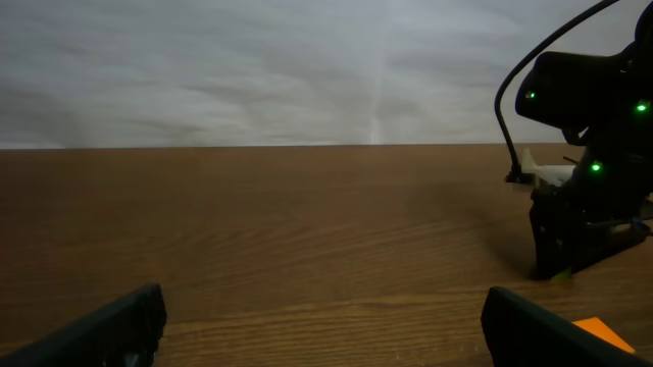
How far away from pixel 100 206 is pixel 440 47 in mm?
615

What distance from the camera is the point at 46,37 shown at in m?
0.48

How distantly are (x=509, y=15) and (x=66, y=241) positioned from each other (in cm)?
77.7

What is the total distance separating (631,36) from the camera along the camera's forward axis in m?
0.68

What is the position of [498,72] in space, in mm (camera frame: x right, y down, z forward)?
(361, -225, 662)

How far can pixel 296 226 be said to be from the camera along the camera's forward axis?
0.42 metres

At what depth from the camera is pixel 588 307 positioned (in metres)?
0.34

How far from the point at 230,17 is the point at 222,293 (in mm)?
426

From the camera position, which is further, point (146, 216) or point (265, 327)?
point (146, 216)

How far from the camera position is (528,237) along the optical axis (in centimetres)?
44.0

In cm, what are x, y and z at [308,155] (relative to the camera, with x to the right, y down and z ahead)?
(-2.0, -5.4, 62.1)

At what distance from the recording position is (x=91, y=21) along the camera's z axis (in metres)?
0.49

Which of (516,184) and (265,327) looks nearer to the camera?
(265,327)

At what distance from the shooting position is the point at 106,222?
0.40 m

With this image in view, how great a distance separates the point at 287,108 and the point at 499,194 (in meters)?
0.40

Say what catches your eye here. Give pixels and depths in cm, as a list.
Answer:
- pale wall (203, 61): 54.9 cm

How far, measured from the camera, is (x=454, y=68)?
2.100ft

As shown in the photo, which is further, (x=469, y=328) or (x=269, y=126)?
(x=269, y=126)
